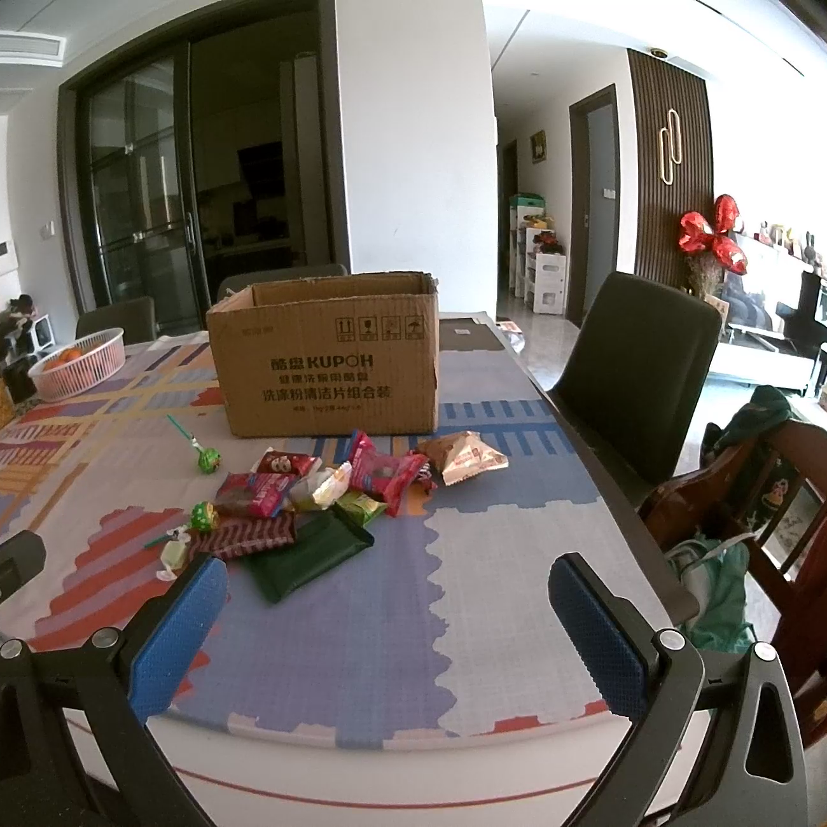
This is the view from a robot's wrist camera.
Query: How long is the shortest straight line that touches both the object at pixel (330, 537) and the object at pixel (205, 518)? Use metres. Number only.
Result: 0.049
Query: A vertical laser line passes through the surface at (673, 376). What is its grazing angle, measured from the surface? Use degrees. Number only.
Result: 18
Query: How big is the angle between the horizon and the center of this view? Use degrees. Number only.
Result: 29
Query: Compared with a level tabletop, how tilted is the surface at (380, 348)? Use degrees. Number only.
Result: 89
